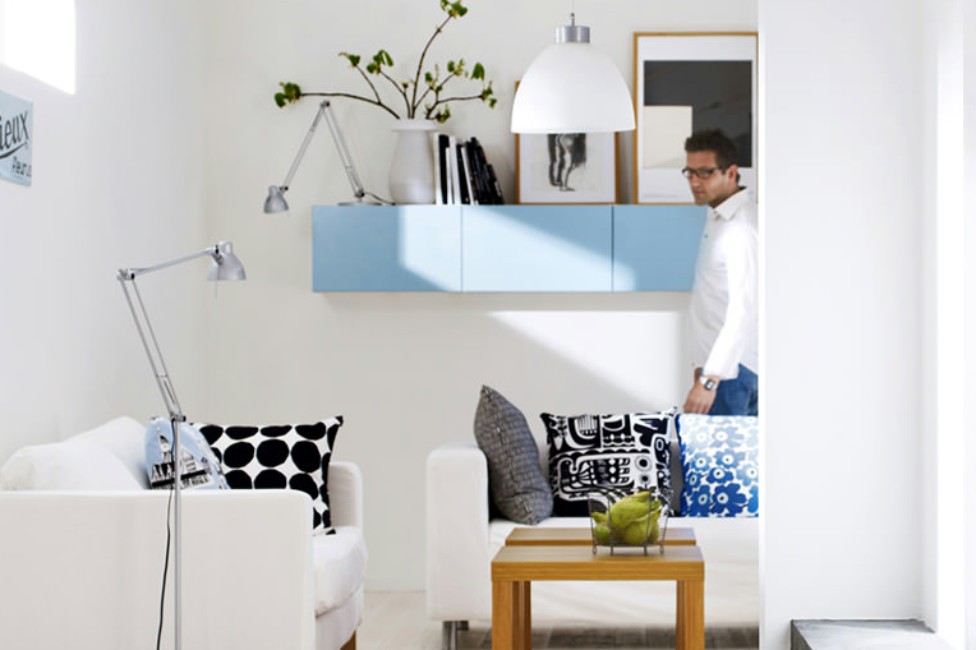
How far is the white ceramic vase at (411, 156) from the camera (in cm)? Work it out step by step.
Opposite edges: (417, 120), (411, 204)
Actual size ≈ 34.8 cm
Size in the image = sqrt((417 - 411)^2 + (204 - 120)^2) = 84 px
Focal length ≈ 1670 px
Depth = focal length * actual size / size in the image = 1670 * 34.8 / 84 = 691.9 cm
